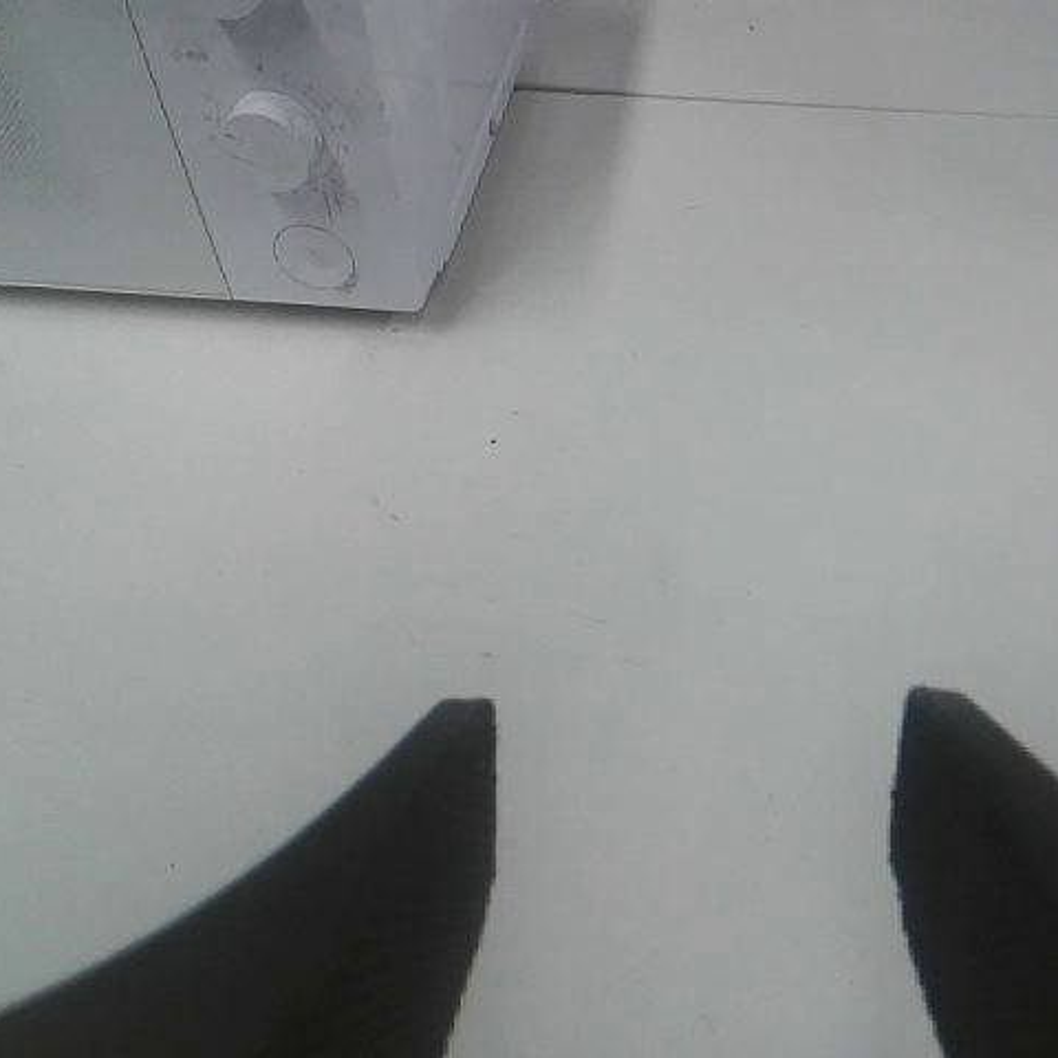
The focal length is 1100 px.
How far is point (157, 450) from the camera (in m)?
0.488
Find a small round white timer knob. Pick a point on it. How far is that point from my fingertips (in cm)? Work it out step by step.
Where the fingertips would meet: at (696, 774), depth ≈ 12.0 cm
Small round white timer knob: at (276, 133), depth ≈ 43.9 cm
Forward = object depth - fingertip depth = 43.9 - 12.0 = 31.9 cm
Right of the fingertips ≈ -16.5 cm
Down from the fingertips ≈ -17.2 cm
Straight-line distance = sqrt(forward^2 + right^2 + down^2) = sqrt(31.9^2 + (-16.5)^2 + (-17.2)^2) = 39.8 cm
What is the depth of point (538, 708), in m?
0.409
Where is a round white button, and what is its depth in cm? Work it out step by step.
Pixel: (314, 254)
Opposite edges: (276, 256), (351, 256)
Apparent size = 351 - 276 = 75 px
Real size ≈ 3.5 cm
Distance from the camera = focal length * real size / apparent size = 1100 * 3.5 / 75 = 51.3 cm
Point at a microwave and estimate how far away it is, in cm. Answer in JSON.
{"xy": [192, 148], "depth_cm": 46.6}
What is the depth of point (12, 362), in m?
0.523
